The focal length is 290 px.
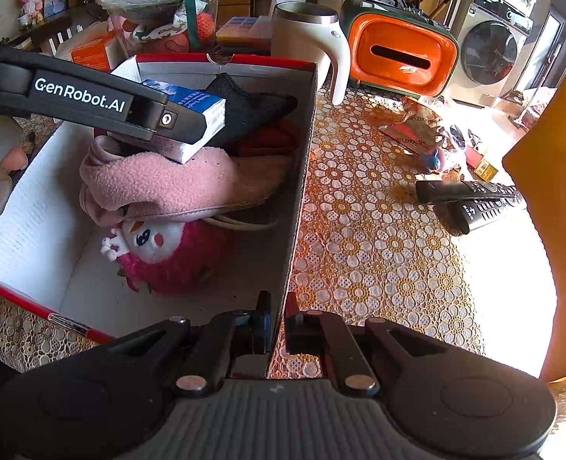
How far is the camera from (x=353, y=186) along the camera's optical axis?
0.995ft

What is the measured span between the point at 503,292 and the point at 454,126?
0.231 metres

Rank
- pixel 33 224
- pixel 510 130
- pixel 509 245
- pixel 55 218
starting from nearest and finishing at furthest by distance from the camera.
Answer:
pixel 33 224
pixel 55 218
pixel 509 245
pixel 510 130

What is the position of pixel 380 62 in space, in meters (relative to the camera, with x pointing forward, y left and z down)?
(0.368, -0.150, -0.256)

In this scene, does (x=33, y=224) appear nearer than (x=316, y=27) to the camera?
Yes

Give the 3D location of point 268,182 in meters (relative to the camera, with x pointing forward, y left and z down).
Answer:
(0.225, 0.011, -0.038)

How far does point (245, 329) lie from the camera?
0.087 metres

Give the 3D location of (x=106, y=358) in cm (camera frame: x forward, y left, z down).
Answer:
(5.8, 4.5, 3.3)

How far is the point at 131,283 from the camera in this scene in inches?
8.48

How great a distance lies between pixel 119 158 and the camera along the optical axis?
14.8 cm

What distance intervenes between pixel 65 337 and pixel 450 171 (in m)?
0.463

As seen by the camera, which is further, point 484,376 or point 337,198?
point 337,198

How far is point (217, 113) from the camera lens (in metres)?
0.179

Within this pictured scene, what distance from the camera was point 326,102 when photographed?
387 millimetres

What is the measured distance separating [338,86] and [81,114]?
12.91 inches

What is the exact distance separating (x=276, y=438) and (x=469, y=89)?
2.061 metres

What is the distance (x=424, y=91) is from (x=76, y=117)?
0.477m

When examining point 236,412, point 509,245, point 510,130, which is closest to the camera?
point 236,412

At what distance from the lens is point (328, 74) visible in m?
0.404

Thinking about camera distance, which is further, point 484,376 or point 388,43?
point 388,43

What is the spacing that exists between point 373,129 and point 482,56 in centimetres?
164.7

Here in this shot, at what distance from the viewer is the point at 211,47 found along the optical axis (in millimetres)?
444

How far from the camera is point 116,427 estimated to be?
0.121 feet
